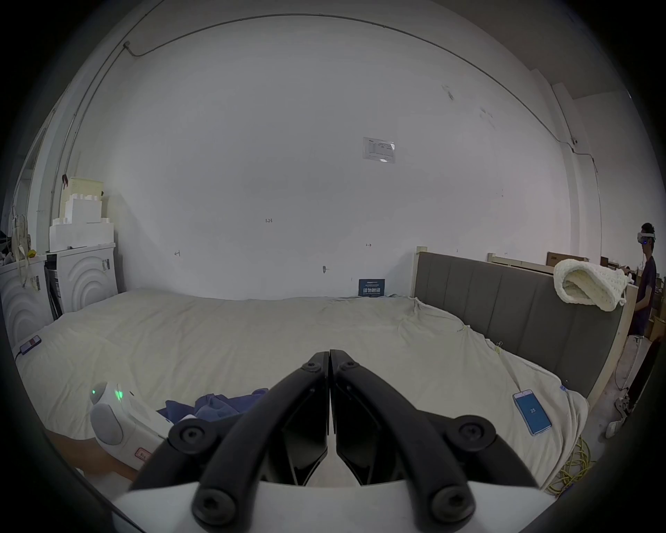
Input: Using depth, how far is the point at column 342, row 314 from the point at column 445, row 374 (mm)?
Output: 537 millimetres
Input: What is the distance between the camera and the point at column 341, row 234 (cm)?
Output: 117.2 centimetres
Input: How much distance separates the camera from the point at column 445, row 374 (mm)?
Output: 447 millimetres
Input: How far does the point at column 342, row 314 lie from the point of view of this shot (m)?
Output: 0.900 metres
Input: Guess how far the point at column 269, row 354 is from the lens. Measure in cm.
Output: 55.8 centimetres
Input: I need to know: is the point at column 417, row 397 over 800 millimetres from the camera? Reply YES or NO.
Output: NO
